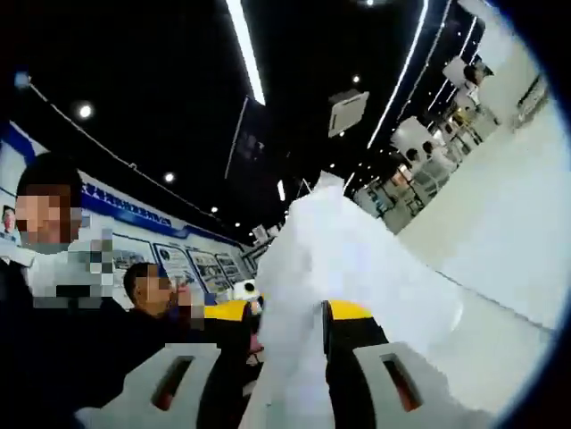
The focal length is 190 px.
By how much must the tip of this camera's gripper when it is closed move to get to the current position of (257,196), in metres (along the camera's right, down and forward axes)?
(-0.177, -0.175, 0.932)

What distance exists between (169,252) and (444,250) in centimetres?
256.8

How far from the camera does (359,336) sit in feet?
0.217

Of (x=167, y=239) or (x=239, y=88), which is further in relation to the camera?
(x=167, y=239)

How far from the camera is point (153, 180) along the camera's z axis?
7.463 feet

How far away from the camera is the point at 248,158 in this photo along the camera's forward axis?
934 millimetres

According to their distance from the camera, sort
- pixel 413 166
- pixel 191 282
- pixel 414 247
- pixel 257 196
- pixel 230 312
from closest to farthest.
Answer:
pixel 230 312 < pixel 414 247 < pixel 257 196 < pixel 191 282 < pixel 413 166

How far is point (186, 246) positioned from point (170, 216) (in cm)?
55.8

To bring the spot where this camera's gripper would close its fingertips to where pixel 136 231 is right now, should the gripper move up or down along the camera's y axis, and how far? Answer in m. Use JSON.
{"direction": "down", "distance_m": 0.106}

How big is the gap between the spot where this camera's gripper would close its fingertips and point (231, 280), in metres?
3.732

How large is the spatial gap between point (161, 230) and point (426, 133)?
719.6cm

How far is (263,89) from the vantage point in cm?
172.0

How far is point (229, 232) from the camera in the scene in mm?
5163

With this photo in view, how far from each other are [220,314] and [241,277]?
437.1 centimetres

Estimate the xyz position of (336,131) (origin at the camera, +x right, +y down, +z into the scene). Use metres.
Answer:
(0.973, -1.652, 3.284)

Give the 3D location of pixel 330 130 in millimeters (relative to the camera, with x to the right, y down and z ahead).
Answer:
(810, -1604, 3133)

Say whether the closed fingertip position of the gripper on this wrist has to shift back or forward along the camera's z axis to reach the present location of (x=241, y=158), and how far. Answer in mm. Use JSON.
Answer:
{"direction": "forward", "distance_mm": 839}

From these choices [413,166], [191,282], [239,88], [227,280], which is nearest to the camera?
[239,88]

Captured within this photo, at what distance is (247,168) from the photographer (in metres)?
0.980

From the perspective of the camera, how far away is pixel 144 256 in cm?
152.5

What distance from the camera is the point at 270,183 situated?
0.939 m

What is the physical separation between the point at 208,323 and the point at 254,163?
919mm

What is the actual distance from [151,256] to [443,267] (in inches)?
88.82

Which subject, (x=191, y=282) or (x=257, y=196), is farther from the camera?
(x=191, y=282)

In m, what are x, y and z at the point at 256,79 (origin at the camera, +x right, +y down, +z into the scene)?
(-0.308, -1.420, 1.535)

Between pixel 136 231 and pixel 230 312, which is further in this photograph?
pixel 136 231

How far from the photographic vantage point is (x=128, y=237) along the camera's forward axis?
1.394 metres
